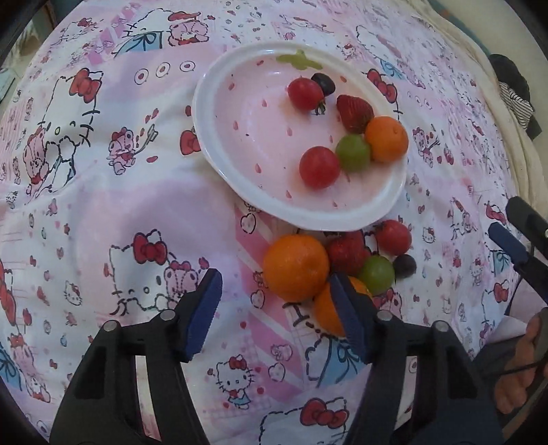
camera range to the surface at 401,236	158 mm
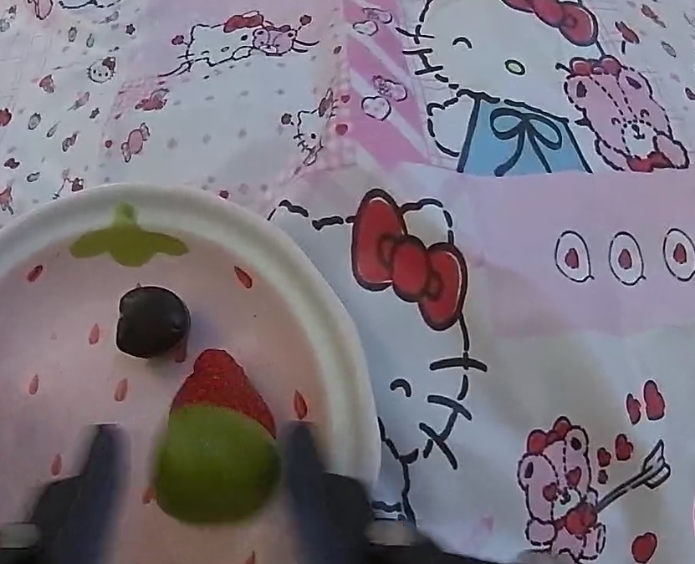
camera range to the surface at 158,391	176 mm
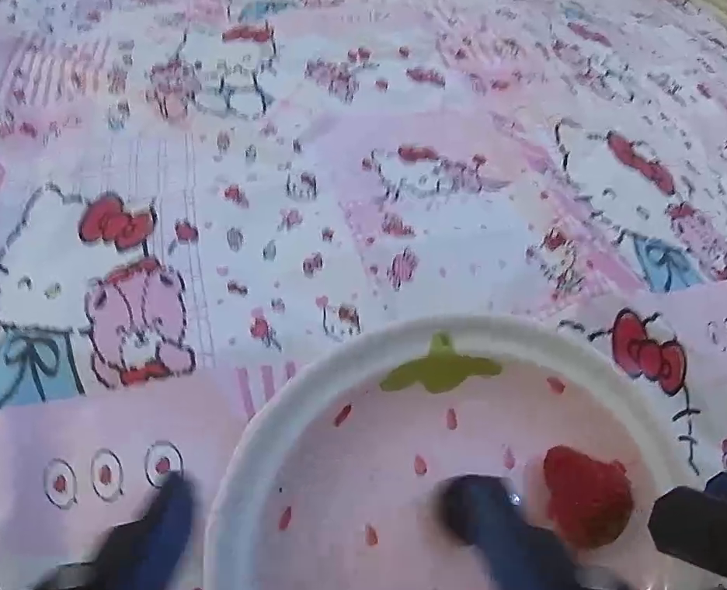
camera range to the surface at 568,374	194 mm
